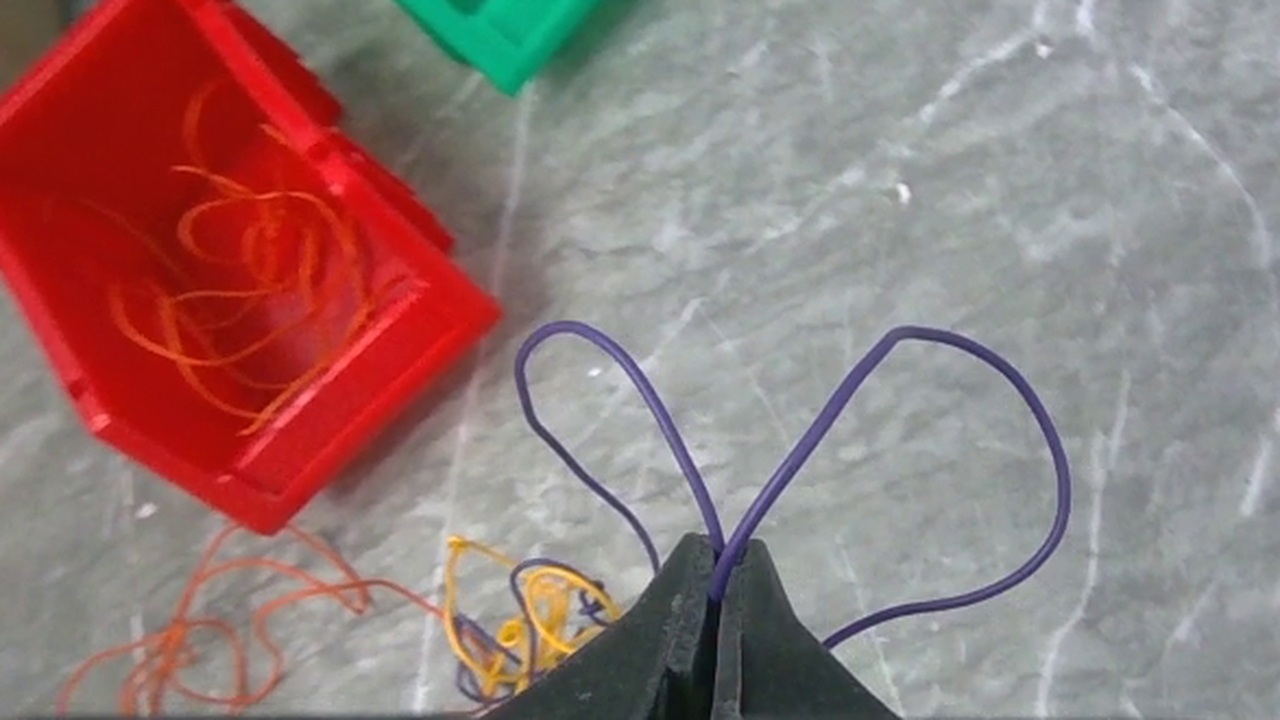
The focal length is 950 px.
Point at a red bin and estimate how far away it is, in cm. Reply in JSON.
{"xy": [249, 302], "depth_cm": 39.0}
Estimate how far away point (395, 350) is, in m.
0.328
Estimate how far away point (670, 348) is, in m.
0.347
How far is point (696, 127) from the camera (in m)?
0.364
